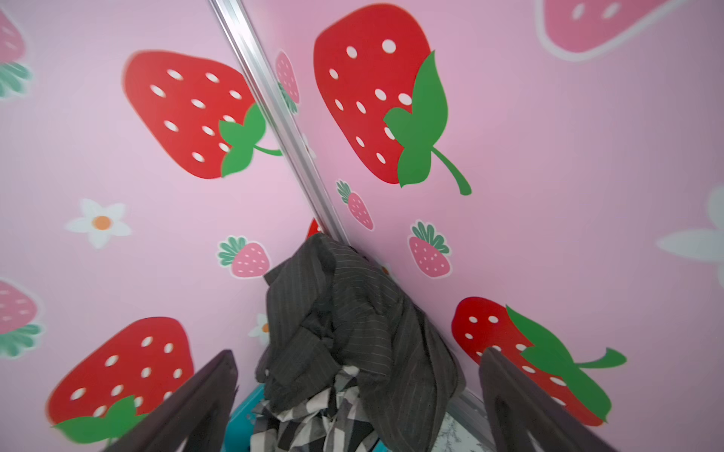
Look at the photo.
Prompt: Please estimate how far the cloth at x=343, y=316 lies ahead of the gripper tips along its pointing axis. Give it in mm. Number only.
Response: 269

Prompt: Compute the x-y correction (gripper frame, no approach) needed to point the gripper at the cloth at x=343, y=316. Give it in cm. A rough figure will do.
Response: 2 left; 26 down

